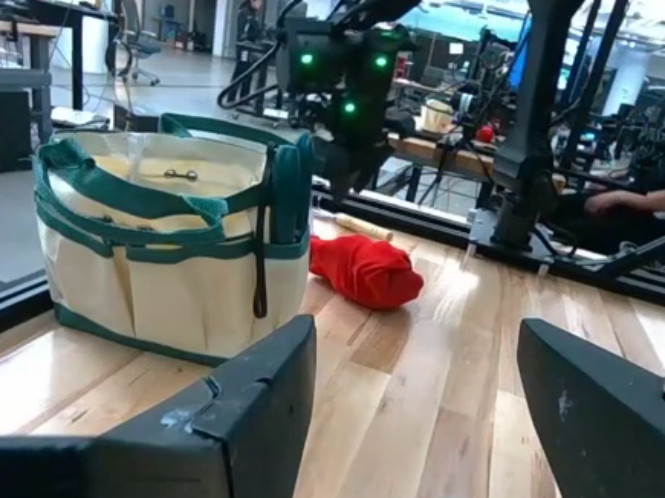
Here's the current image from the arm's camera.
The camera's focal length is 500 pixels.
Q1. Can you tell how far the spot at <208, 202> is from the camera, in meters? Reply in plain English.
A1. In this image, the depth of the spot at <208, 202> is roughly 0.315 m.

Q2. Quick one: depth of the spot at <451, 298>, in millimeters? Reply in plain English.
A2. The camera is separated from the spot at <451, 298> by 592 mm.

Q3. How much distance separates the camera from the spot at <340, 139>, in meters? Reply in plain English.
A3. The range from the camera to the spot at <340, 139> is 0.589 m.

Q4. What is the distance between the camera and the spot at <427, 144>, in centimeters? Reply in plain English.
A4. The camera sees the spot at <427, 144> at a depth of 166.2 cm.

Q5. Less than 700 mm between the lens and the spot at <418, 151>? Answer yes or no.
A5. No

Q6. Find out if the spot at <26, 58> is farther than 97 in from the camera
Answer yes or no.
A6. Yes

